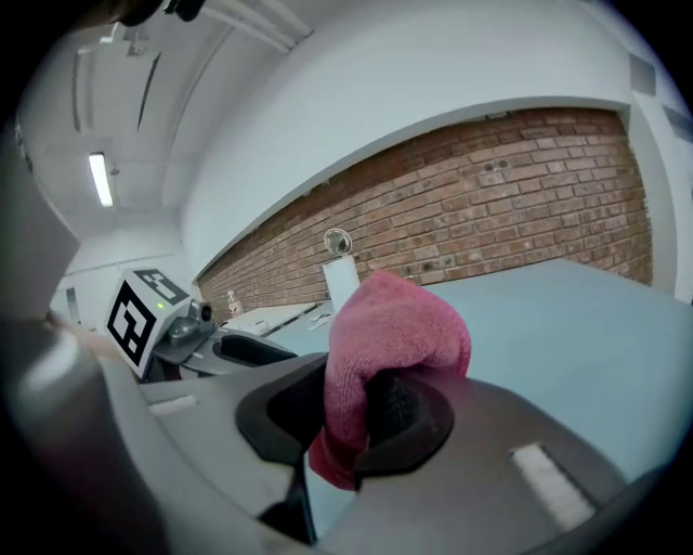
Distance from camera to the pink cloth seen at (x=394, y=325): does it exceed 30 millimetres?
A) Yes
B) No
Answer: A
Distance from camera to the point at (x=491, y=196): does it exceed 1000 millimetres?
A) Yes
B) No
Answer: B
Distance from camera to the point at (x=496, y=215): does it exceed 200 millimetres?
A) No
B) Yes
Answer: B
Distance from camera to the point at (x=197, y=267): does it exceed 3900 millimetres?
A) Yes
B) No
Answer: B
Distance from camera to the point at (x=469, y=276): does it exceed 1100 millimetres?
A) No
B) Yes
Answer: A
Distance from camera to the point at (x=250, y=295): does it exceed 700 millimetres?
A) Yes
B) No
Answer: A
